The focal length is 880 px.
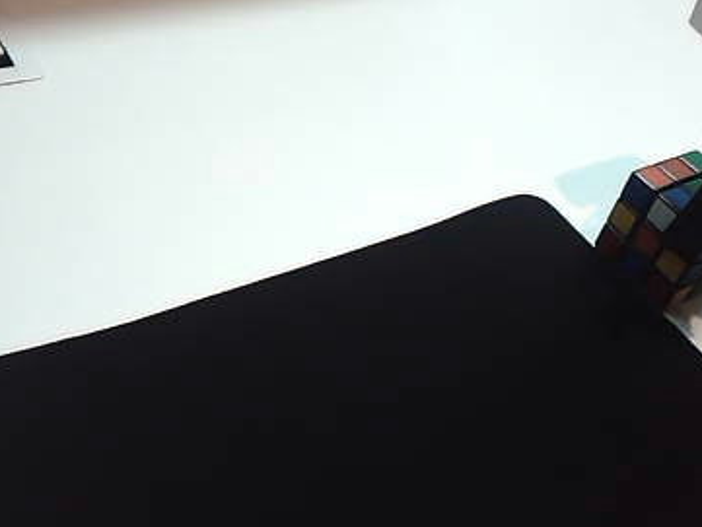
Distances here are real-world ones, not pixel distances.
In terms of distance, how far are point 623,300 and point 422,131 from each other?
169 millimetres

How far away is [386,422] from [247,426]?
0.205ft

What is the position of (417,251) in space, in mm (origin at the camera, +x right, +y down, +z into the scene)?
(36, -6, 482)

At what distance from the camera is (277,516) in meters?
0.359

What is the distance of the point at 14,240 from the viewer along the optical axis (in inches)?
17.27

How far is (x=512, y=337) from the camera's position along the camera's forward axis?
1.476ft

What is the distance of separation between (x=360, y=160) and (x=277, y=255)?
3.96 inches

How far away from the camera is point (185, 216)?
1.550 feet

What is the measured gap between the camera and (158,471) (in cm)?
36.4

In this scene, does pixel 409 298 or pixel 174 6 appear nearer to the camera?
pixel 409 298

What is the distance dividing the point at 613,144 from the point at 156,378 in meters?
0.357

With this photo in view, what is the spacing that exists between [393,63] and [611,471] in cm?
32.9

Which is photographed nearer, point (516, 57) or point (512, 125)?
point (512, 125)

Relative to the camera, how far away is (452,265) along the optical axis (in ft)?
1.572

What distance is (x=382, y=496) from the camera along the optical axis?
1.225 ft

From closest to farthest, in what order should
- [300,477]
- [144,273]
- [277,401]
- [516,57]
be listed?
[300,477]
[277,401]
[144,273]
[516,57]

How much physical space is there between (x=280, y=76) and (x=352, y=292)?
191 mm

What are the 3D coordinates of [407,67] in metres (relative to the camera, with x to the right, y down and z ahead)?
(0.039, -0.137, 0.615)

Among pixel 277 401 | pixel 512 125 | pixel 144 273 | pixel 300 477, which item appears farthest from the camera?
pixel 512 125

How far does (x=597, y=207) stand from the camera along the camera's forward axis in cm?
54.5

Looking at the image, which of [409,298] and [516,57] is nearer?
[409,298]

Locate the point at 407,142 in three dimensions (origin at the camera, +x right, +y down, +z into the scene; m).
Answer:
(0.036, -0.076, 0.554)

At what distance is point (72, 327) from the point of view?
40.9 centimetres
